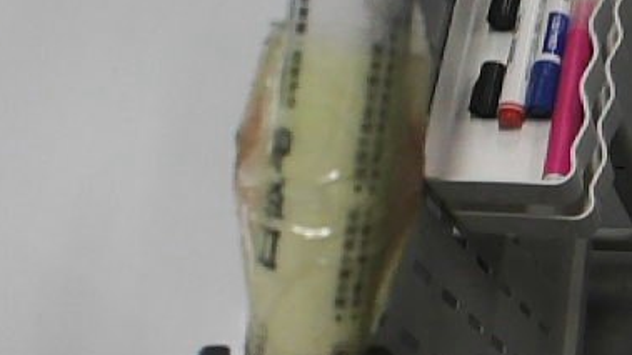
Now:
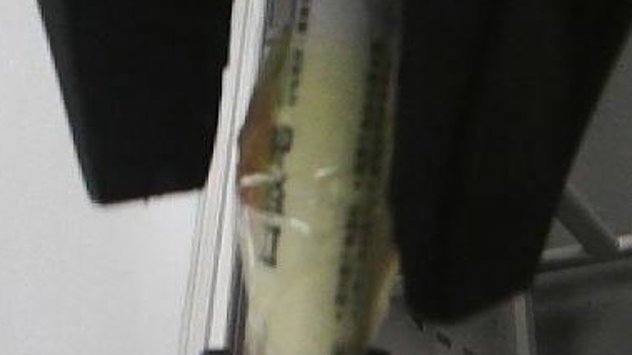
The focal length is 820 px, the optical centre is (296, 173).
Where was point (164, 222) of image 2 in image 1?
hidden
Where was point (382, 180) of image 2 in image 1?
moved
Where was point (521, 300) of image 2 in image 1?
[579, 268]
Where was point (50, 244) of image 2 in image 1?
[173, 88]
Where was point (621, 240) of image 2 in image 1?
out of view
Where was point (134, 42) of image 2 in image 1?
moved
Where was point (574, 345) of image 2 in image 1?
[601, 329]
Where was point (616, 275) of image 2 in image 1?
out of view
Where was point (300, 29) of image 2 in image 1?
moved
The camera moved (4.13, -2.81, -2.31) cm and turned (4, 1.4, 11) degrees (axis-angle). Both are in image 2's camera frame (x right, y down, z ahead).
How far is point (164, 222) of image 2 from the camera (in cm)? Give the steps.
Same point in image 1: hidden, so can't triangulate
Depth ≈ 33.6 cm
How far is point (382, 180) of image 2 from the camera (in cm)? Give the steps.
Same point in image 1: it moved, so can't triangulate
Depth ≈ 10.9 cm
